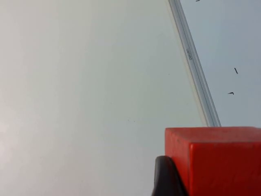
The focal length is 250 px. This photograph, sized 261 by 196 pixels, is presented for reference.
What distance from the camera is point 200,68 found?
42.9 cm

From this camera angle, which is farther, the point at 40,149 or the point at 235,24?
the point at 235,24

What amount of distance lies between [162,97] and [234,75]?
5.03 inches

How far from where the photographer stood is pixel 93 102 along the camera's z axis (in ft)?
1.343

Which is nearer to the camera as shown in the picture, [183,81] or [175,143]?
[175,143]

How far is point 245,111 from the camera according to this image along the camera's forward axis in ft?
1.317

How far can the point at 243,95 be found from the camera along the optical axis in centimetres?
41.1

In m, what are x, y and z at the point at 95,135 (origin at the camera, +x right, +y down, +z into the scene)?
(-0.057, 0.051, 0.390)

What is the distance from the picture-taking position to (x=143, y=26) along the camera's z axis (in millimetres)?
463

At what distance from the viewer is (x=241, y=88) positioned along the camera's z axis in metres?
0.415

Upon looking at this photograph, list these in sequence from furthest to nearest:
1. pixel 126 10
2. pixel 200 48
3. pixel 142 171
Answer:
1. pixel 126 10
2. pixel 200 48
3. pixel 142 171

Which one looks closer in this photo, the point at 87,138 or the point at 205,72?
the point at 87,138

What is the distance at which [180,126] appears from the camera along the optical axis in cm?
39.6

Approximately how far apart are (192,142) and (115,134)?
303 millimetres

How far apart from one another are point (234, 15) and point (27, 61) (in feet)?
1.256

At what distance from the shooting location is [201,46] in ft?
1.454

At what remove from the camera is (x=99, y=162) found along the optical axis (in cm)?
37.6

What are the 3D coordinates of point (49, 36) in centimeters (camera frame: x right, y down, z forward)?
(-14.9, -11.8, 45.3)

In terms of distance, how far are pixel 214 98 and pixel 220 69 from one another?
2.22 inches

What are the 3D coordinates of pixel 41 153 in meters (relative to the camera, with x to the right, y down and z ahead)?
(-0.136, 0.076, 0.379)

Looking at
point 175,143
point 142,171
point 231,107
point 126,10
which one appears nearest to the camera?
point 175,143

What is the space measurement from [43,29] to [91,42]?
9.2 centimetres

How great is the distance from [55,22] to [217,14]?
299mm
